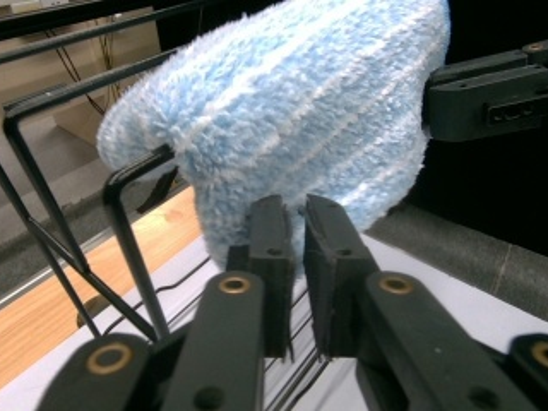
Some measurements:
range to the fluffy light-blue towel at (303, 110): 4.7 in.
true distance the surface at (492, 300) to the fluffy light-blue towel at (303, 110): 13.9 in.
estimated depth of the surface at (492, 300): 14.9 in.
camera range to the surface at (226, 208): 4.7 in.
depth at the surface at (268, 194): 4.7 in.
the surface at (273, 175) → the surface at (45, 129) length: 80.6 in.
